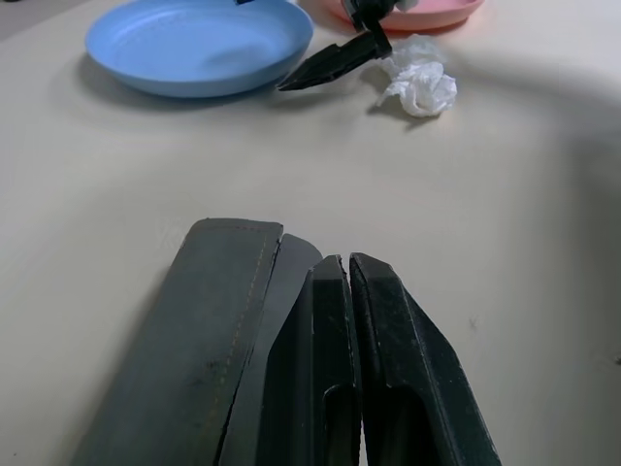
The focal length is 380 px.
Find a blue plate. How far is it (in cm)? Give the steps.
Position in the image: (167, 48)
Opposite edges: (87, 49), (306, 49)
Size in pixels = 306 - 87 = 219 px
Physical size: about 17.5 cm
Distance = focal length * physical size / size in pixels = 380 * 17.5 / 219 = 30.4 cm
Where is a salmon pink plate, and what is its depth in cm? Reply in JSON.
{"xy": [430, 15], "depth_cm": 33.5}
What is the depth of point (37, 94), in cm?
29.5
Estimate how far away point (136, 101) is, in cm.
28.4
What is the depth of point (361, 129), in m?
0.259
